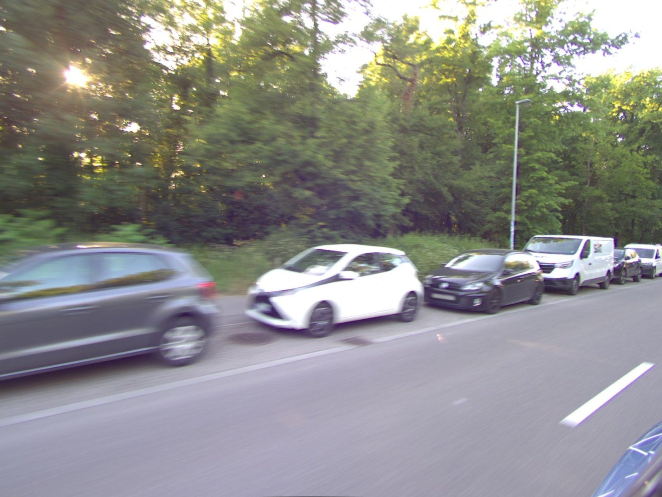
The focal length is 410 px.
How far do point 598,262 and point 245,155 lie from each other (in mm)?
12816

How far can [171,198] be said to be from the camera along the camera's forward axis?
20.1 metres

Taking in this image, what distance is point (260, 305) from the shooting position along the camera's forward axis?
6902mm

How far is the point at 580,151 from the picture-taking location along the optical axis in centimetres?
3995

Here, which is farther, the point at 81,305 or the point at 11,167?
the point at 11,167

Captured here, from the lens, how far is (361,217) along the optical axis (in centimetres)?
1447

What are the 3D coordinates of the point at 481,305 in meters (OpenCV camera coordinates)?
(3.43, 1.25, 9.59)

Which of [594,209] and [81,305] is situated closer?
[81,305]

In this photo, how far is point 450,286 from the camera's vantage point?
966 centimetres

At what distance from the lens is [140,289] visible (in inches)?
183

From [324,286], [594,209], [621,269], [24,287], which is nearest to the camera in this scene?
[24,287]

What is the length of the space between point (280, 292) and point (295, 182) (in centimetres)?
726

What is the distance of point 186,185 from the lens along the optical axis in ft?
68.4

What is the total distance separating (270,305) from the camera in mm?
6848

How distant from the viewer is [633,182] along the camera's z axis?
95.9ft

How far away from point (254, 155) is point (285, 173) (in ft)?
3.36

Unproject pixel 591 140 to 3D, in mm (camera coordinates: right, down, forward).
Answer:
(20715, -8301, 33658)

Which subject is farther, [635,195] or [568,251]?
[635,195]

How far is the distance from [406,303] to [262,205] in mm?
14317

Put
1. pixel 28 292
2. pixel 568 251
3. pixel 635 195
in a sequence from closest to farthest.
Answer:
pixel 28 292
pixel 568 251
pixel 635 195

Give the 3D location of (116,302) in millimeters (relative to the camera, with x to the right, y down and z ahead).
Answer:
(-2385, 571, 4464)

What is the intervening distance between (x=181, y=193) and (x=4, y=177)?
39.5 feet

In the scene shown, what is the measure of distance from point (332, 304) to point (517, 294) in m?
5.68
